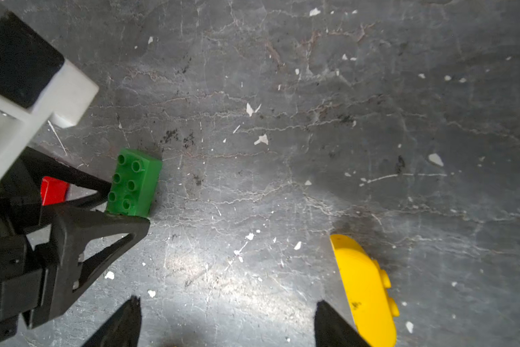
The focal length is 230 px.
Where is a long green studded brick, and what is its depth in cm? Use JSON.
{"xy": [135, 179], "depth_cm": 19.1}
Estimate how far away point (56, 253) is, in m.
0.128
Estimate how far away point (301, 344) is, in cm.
17.5
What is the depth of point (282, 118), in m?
0.171
